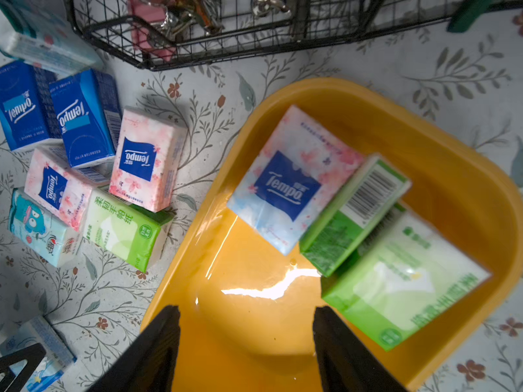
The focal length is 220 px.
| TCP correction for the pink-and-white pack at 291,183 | Right 2.5 cm, up 3.2 cm. |
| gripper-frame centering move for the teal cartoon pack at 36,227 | Left 22.4 cm, down 4.6 cm. |
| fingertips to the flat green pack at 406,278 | 9.5 cm. |
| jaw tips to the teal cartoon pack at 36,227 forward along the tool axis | 12.6 cm. |
